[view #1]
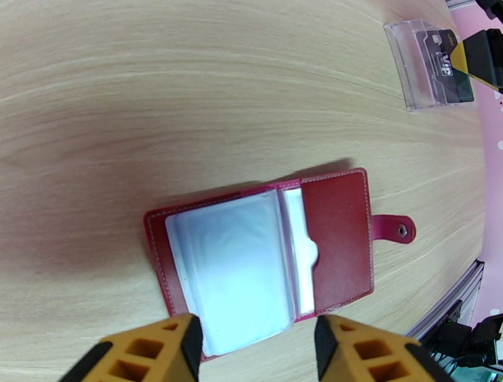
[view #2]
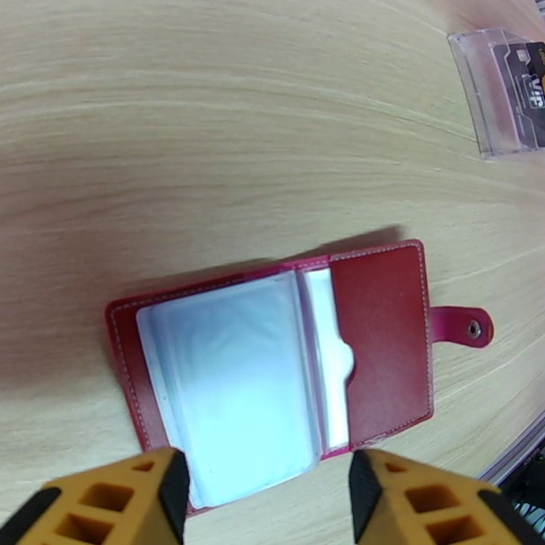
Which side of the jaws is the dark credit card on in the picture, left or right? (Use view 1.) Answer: right
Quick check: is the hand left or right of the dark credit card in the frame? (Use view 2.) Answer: left
